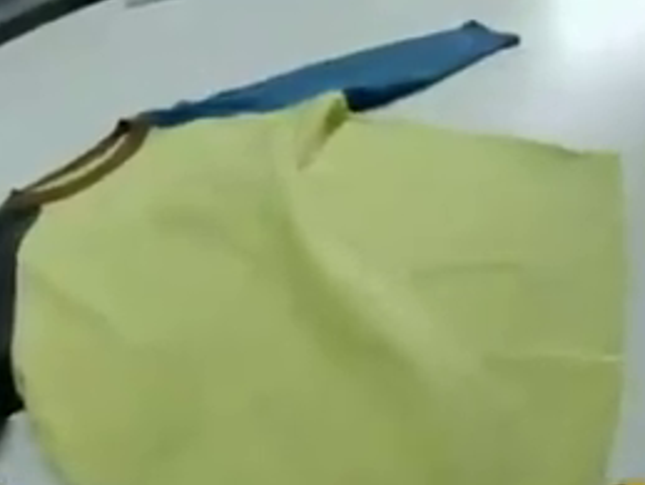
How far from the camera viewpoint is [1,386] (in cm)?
22.1

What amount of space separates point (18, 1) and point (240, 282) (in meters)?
2.26

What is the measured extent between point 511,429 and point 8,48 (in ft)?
3.55

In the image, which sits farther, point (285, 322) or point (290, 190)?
point (290, 190)

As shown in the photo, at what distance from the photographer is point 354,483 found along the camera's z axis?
0.19 meters

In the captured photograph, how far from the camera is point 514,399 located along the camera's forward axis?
0.21 m

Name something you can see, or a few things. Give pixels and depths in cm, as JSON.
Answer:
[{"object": "bench", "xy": [576, 73], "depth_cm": 49.5}, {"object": "garment", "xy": [337, 356], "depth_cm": 23.6}]

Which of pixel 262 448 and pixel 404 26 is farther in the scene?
pixel 404 26

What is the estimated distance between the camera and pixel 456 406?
20.9 cm

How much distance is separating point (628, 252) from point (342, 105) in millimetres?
248

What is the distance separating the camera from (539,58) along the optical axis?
533 mm

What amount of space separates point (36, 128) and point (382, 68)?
36.8 cm

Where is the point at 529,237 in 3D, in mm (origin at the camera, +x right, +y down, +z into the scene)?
(120, -3, 291)

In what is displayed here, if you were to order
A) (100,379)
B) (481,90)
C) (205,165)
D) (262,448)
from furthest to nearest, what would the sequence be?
(481,90) > (205,165) > (100,379) > (262,448)

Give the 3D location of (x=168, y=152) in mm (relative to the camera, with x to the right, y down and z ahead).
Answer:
(-121, -71, 399)

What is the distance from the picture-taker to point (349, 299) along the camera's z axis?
0.865 ft

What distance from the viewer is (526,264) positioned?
0.27m

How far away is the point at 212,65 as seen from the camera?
0.57 meters
